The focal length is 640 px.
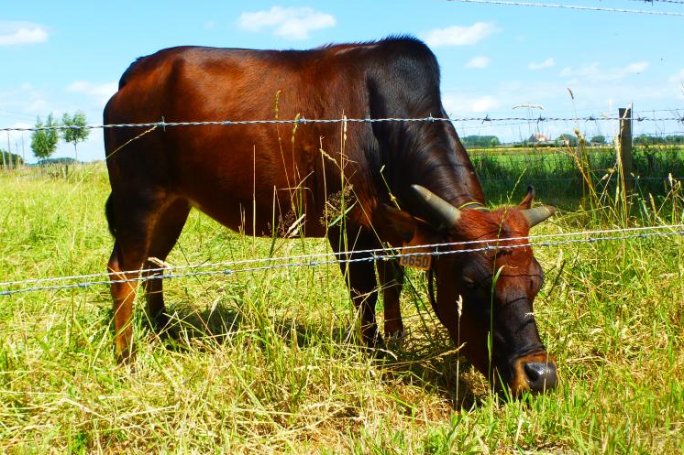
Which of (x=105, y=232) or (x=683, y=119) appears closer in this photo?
(x=683, y=119)

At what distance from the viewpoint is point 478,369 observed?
3362 millimetres

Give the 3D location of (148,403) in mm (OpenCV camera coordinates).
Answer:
(-884, 806, 2947)

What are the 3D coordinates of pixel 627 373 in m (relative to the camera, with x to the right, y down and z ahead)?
(1.42, 0.73, 3.19)

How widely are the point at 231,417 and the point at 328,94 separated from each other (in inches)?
85.8

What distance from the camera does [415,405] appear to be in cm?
322

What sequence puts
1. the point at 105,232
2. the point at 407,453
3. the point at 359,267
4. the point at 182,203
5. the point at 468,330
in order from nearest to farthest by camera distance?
1. the point at 407,453
2. the point at 468,330
3. the point at 359,267
4. the point at 182,203
5. the point at 105,232

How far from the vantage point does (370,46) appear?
4284mm

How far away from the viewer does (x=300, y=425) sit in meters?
2.90

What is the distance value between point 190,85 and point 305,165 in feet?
3.45

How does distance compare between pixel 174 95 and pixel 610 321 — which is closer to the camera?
pixel 610 321

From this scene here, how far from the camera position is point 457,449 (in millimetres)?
2663

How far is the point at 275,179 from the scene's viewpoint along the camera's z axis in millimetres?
4169

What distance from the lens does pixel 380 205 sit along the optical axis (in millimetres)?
3882

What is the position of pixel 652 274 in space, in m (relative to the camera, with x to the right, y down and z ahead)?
(2.07, 0.31, 4.28)

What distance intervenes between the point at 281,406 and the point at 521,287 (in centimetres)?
128

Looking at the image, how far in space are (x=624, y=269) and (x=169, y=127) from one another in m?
3.17

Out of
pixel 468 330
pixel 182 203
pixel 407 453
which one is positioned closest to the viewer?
pixel 407 453

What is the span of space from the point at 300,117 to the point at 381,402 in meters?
1.90

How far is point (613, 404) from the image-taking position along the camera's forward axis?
2.89m

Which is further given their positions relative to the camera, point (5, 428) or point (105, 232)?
point (105, 232)

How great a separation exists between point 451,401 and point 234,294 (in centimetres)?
160

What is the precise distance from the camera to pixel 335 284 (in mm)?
5079
